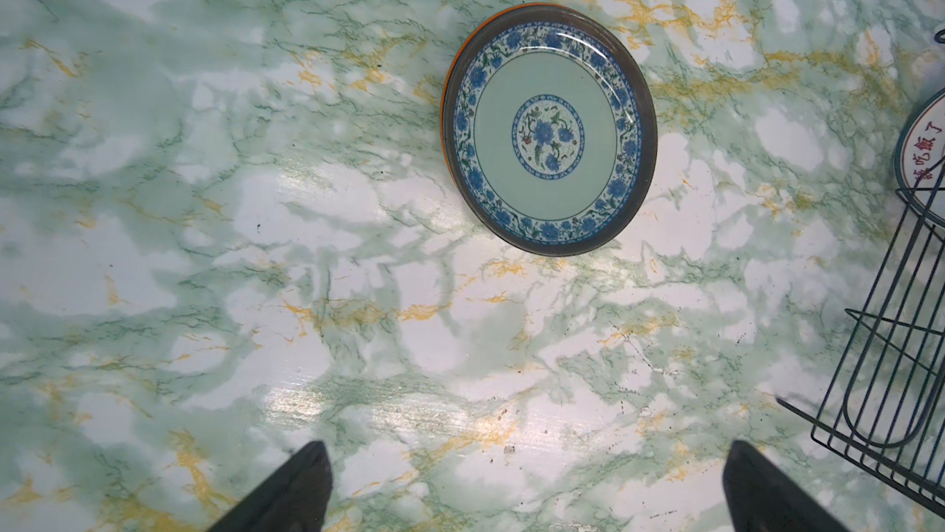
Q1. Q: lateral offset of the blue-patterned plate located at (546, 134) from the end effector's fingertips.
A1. 0.019 metres right

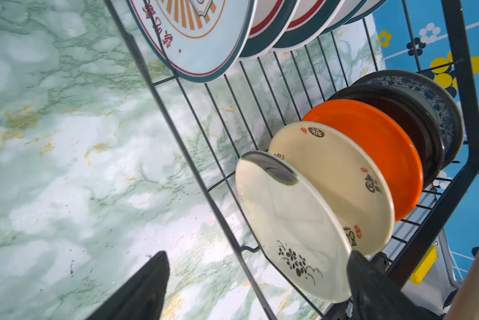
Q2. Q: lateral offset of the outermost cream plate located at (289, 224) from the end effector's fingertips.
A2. 0.034 metres right

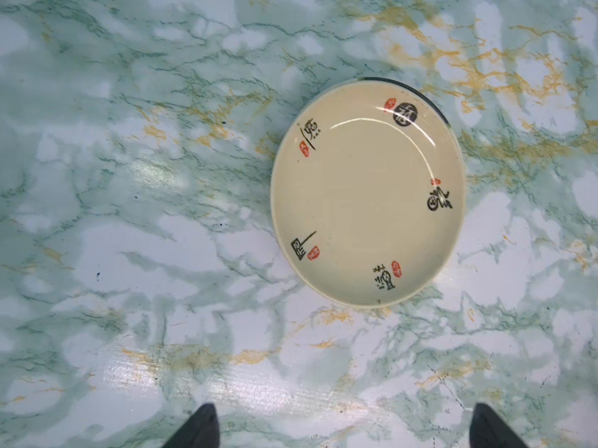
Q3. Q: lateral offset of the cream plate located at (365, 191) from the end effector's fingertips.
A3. 0.022 metres right

